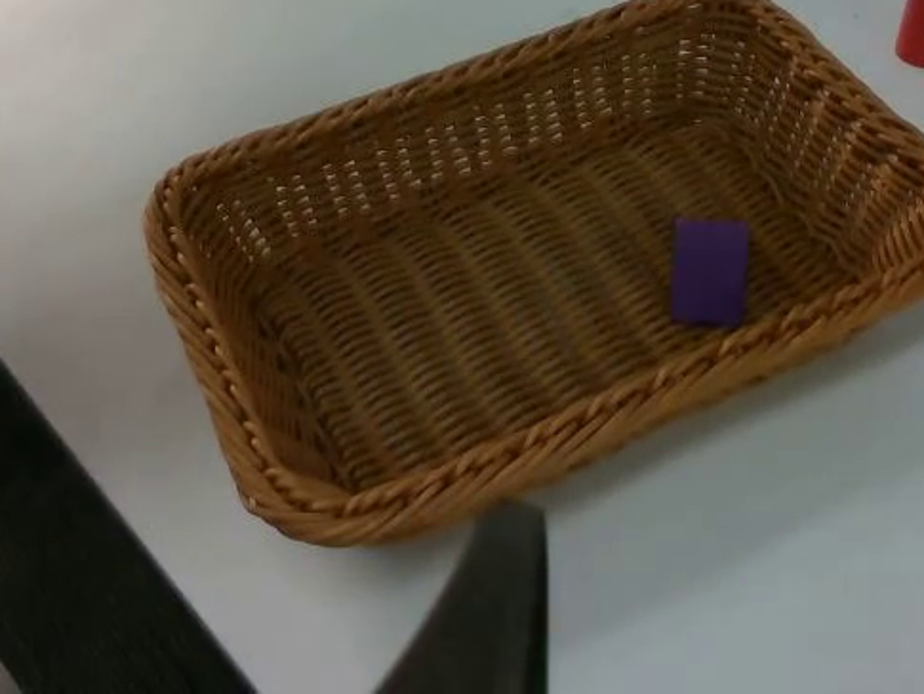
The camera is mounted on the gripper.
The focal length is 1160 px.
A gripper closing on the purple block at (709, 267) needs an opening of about 1.1 in.
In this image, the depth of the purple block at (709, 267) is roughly 18.4 in.
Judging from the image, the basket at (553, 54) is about 11.7 in long.
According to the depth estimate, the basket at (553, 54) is 20.5 in from the camera.
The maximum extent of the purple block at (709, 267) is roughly 1.7 in.
